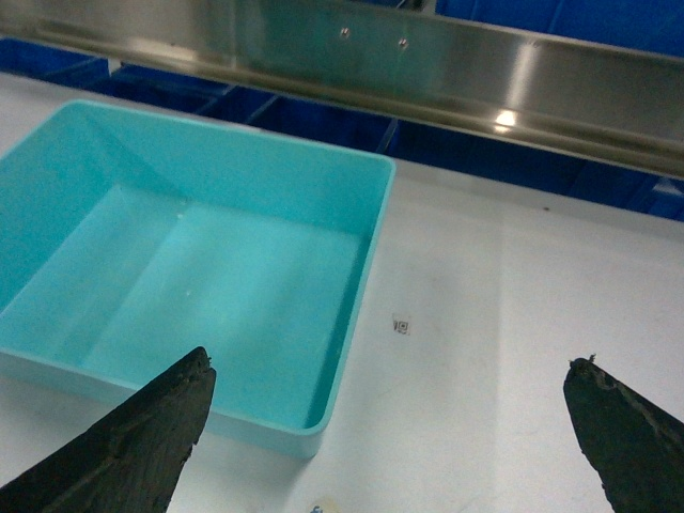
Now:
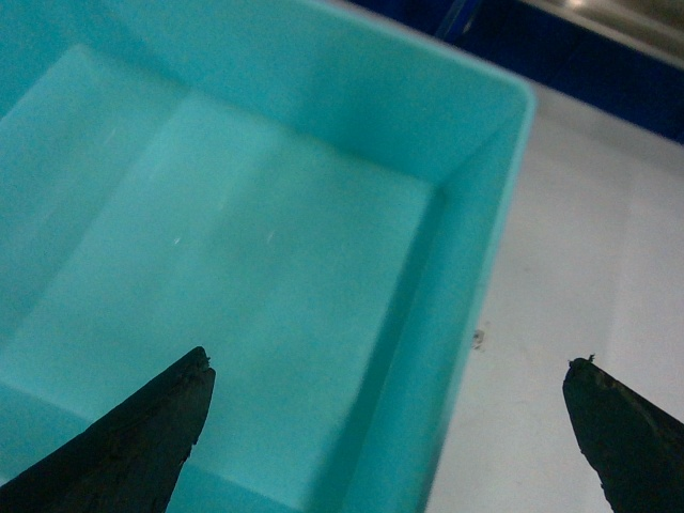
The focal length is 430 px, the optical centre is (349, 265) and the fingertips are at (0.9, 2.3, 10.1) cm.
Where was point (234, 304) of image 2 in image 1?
[229, 327]
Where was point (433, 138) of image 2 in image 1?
[350, 203]
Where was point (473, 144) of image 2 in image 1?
[372, 204]
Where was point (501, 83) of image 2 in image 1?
[374, 160]
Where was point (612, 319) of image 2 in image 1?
[501, 301]
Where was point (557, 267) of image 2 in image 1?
[456, 275]
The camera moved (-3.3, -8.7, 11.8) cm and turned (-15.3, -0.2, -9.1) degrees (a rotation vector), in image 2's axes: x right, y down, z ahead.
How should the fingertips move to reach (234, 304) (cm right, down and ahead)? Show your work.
Same point in image 1: (229, 327)
Lens distortion: small
Corrected for the turn = (229, 327) rotated by (15.3, 0.2, 9.1) degrees = (231, 192)
Parallax in y = 192 - 304 = -112 px
Pixels from centre = 192 - 265 = -73 px
Depth = (focal length · move down - pixels from centre · move ahead) / parallax = (430 · (-8.7) - (-73) · 11.8) / (-112) = (-3741 - (-861.4)) / (-112) = -2879.6 / (-112) = 25.7 cm
Right of the camera = (x - centre x) · depth / focal length = (234 - 349) · 25.7 / 430 = -6.9 cm
Down from the camera = (y - centre y) · depth / focal length = (304 - 265) · 25.7 / 430 = 2.3 cm
From the fingertips = (right, down, depth) - fingertips = (-6.9, 2.3, 25.7) - (0.9, 2.3, 10.1) = (-7.8, 0.0, 15.6) cm
Between the fingers? no
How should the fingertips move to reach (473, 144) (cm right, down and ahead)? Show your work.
Same point in image 1: (372, 204)
Lens distortion: small
Corrected for the turn = (372, 204) rotated by (15.3, 0.2, 9.1) degrees = (395, 85)
Parallax in x = 395 - 473 = -78 px
Pixels from centre = 395 - 349 = 46 px
Depth = (focal length · move right - pixels from centre · move ahead) / parallax = (430 · (-3.3) - 46 · 11.8) / (-78) = (-1419 - 542.8) / (-78) = -1961.8 / (-78) = 25.2 cm
Right of the camera = (x - centre x) · depth / focal length = (473 - 349) · 25.2 / 430 = 7.3 cm
Down from the camera = (y - centre y) · depth / focal length = (144 - 265) · 25.2 / 430 = -7.1 cm
From the fingertips = (right, down, depth) - fingertips = (7.3, -7.1, 25.2) - (0.9, 2.3, 10.1) = (6.4, -9.4, 15.1) cm
Between the fingers? no
